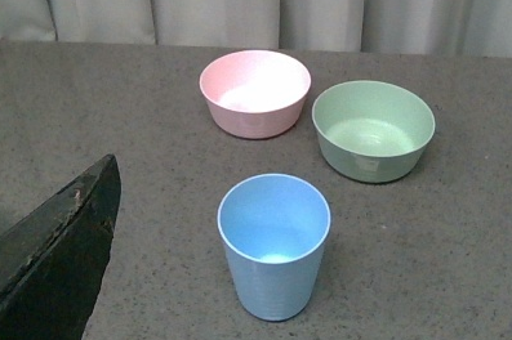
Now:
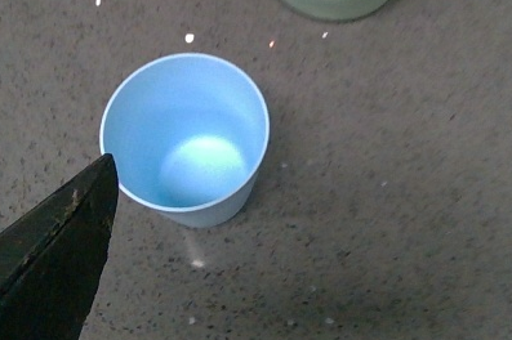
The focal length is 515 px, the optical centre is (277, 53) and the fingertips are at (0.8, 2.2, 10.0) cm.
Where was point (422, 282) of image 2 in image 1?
out of view
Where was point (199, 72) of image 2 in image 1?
[281, 189]
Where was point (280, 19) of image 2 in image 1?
[331, 181]
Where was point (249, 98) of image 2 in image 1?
[316, 207]
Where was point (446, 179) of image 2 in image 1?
[466, 299]
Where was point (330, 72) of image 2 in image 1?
[370, 218]
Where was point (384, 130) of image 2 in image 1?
[414, 260]
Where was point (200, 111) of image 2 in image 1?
[277, 226]
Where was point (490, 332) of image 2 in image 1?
out of view
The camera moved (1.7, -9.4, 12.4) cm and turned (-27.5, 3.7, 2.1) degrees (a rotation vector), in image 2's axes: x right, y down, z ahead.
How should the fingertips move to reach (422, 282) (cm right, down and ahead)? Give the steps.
Match in image 1: out of view, so can't triangulate
Estimated depth ≈ 27.6 cm
Right of the camera = (x − centre x) × depth / focal length = (422 − 277) × 27.6 / 515 = 7.8 cm
Down from the camera = (y − centre y) × depth / focal length = (282 − 53) × 27.6 / 515 = 12.3 cm
Offset = (right, down, depth) − fingertips = (7.8, 12.3, 27.6) − (0.8, 2.2, 10.0) = (7.0, 10.1, 17.6) cm
Between the fingers? no
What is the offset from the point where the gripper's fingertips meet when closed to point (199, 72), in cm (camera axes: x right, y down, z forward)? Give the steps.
Match in image 1: (281, 189)
Lens distortion: small
With the camera's turn undone = (281, 189) rotated by (27.5, -3.7, -2.1) degrees = (248, -63)
Disparity in y = -63 − 72 = -135 px
Pixels from centre = -63 − 53 = -116 px
Depth = (focal length × move down − pixels from centre × move ahead) / disparity = (515 × (-9.4) − (-116) × 12.4) / (-135) = (-4841 − (-1438.4)) / (-135) = -3402.6 / (-135) = 25.2 cm
Right of the camera = (x − centre x) × depth / focal length = (199 − 277) × 25.2 / 515 = -3.8 cm
Down from the camera = (y − centre y) × depth / focal length = (72 − 53) × 25.2 / 515 = 0.9 cm
Offset = (right, down, depth) − fingertips = (-3.8, 0.9, 25.2) − (0.8, 2.2, 10.0) = (-4.6, -1.3, 15.2) cm
Between the fingers? no
